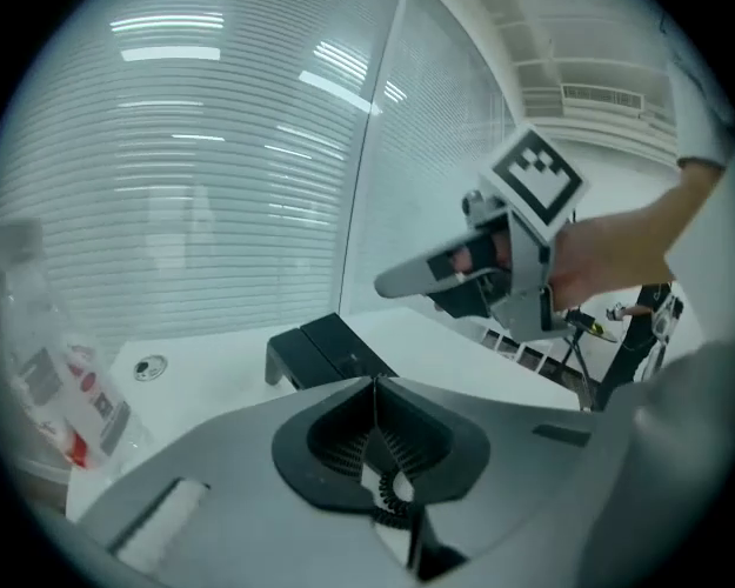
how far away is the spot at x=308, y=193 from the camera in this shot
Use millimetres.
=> It's about 373 mm away.
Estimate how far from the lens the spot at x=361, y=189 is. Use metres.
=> 0.397 m, roughly.
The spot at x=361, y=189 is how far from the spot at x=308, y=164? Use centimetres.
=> Approximately 14.0 cm.
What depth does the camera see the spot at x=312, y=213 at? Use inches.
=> Around 15.7 in.
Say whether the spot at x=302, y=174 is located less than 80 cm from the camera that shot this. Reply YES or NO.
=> YES
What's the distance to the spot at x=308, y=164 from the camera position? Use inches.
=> I'd estimate 13.5 in.
